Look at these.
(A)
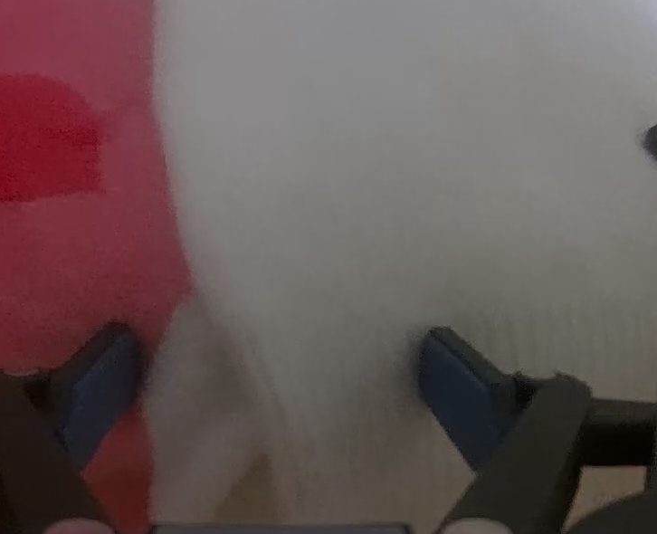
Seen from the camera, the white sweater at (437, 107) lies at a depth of 208 millimetres.
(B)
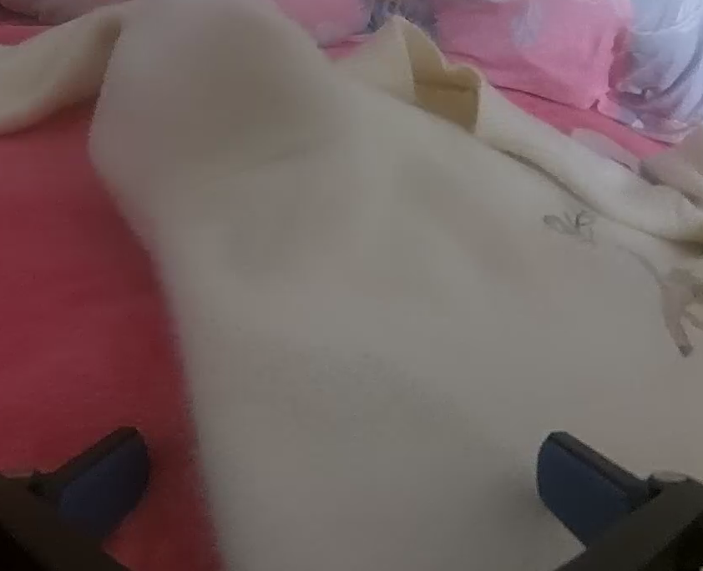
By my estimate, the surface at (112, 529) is 113 millimetres from the camera.
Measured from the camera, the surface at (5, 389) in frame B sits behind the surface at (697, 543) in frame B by 58 millimetres.
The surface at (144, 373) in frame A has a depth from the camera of 147 millimetres.
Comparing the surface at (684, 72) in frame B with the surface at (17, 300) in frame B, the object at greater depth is the surface at (684, 72) in frame B.
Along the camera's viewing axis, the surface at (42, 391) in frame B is 141 millimetres out.
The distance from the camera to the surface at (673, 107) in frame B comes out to 629 millimetres.
